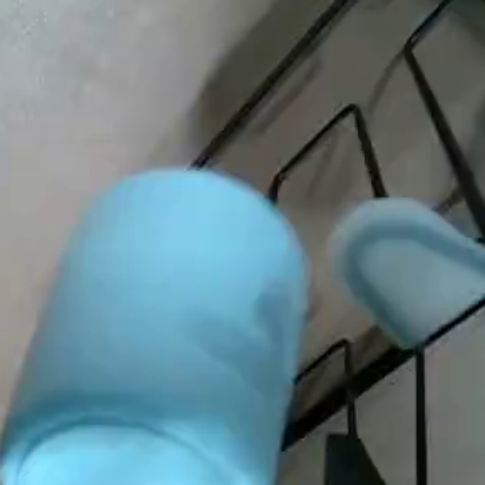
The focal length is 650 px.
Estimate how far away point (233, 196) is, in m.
0.160
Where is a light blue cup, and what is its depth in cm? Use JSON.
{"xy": [154, 373], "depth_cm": 12.6}
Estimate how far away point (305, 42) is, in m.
0.243
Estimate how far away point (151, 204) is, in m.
0.157
